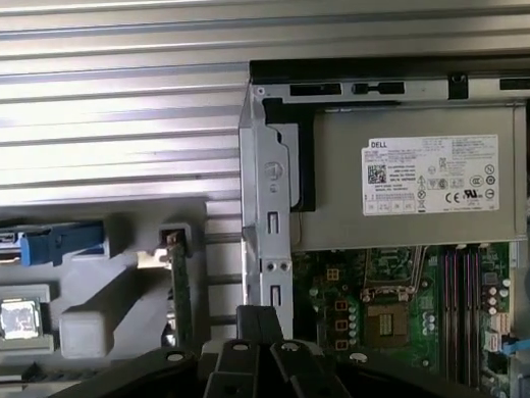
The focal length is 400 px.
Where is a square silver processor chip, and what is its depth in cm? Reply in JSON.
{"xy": [19, 313], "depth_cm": 36.3}
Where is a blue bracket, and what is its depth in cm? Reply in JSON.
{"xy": [40, 247], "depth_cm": 22.3}
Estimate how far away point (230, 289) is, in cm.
38.2
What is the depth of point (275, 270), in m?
0.209
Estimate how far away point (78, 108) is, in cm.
37.3
